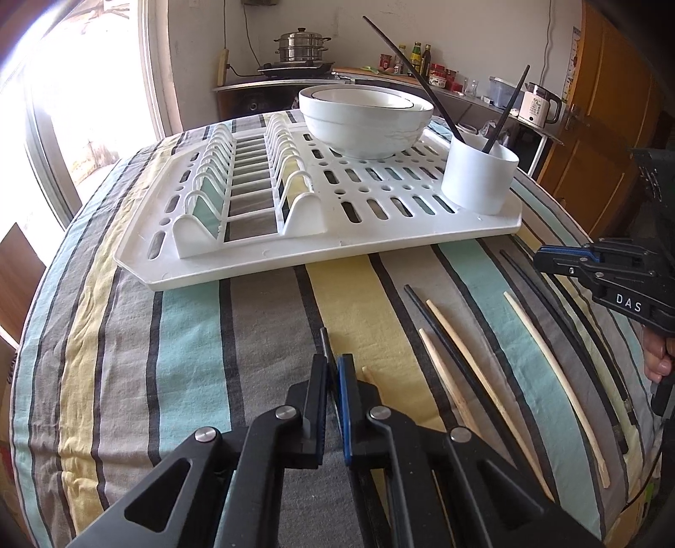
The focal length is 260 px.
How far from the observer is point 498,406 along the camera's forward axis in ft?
0.38

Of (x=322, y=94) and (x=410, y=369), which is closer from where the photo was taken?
(x=410, y=369)

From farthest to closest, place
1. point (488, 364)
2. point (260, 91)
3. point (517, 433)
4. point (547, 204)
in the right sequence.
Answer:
point (260, 91), point (547, 204), point (488, 364), point (517, 433)

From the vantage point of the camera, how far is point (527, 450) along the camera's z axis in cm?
9.8

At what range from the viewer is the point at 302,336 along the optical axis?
142 mm

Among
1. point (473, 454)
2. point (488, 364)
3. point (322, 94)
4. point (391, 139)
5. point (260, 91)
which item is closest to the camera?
point (473, 454)

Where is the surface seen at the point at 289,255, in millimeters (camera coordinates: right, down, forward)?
(-27, -24, 156)

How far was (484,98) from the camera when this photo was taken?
97.2 centimetres

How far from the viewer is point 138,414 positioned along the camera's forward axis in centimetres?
10.4

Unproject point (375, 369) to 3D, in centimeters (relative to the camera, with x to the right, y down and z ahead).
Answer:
(2.1, 4.0, 13.2)

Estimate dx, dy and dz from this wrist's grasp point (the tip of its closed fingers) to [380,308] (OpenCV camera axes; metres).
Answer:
(0.028, -0.026, 0.025)

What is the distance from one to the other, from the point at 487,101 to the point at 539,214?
4.431 feet

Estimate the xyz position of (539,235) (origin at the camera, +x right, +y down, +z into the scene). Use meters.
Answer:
(0.237, -0.069, 0.224)

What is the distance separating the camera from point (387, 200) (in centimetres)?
21.5

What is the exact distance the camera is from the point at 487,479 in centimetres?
5.1

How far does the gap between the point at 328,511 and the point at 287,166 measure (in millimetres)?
251

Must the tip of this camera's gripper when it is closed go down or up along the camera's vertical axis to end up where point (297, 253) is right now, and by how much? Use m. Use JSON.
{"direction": "up", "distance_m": 0.062}

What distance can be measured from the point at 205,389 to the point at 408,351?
113mm

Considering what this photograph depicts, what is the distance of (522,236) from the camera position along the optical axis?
0.712 feet

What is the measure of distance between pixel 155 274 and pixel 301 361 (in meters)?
0.12

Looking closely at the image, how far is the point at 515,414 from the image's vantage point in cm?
11.4

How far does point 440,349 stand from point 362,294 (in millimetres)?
58

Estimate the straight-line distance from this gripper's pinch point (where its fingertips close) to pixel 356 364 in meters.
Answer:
0.01

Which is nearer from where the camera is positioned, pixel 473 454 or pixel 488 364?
pixel 473 454

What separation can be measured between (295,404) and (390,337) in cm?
7.5

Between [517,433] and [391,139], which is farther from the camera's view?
[391,139]

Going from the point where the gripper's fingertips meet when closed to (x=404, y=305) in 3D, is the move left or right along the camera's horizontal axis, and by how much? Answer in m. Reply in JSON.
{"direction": "right", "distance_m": 0.044}
